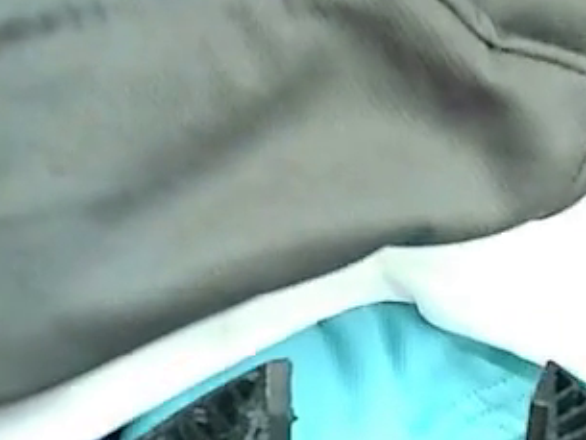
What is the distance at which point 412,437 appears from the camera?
0.215 meters

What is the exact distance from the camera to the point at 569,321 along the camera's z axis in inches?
8.21

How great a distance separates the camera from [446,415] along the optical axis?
21.9 cm

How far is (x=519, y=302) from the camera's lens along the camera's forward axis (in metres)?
0.208

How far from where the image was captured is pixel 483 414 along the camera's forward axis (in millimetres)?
219

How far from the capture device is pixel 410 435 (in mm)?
215

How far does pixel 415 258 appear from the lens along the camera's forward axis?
0.205 meters

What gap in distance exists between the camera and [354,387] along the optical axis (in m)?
0.216
